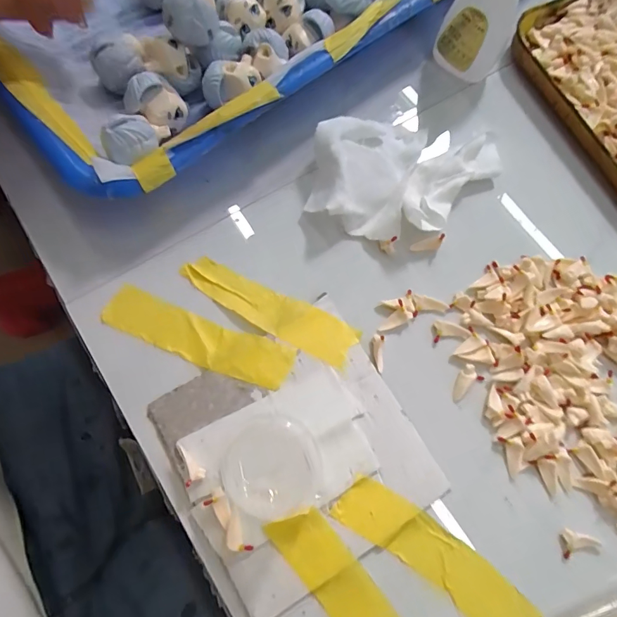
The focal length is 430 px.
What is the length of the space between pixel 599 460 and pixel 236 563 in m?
0.151

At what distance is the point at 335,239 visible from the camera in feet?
0.677

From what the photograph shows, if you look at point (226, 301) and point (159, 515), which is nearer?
point (226, 301)

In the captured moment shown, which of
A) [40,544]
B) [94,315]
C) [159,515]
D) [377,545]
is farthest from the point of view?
[159,515]

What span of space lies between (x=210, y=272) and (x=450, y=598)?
164 millimetres

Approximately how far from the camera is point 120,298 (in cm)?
19.0

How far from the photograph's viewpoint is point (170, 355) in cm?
18.4

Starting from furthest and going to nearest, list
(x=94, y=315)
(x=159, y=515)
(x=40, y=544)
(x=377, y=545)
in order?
(x=159, y=515) → (x=40, y=544) → (x=94, y=315) → (x=377, y=545)

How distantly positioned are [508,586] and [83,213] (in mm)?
231

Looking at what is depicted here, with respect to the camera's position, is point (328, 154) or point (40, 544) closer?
point (328, 154)

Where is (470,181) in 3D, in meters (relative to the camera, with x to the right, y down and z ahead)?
(0.080, -0.062, 0.210)

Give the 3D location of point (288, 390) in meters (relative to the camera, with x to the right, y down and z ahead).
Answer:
(-0.008, 0.034, 0.177)

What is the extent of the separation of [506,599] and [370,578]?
0.171 feet

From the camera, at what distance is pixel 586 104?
224 millimetres

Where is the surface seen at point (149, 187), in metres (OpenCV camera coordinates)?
(-0.067, -0.051, 0.180)

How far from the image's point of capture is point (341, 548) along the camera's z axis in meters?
0.163

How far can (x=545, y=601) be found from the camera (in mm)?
163

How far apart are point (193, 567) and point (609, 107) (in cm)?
38.3

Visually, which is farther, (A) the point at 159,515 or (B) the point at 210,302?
(A) the point at 159,515

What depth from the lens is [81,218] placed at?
189 millimetres

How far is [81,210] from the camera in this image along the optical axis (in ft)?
0.614

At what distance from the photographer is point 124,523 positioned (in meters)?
0.321
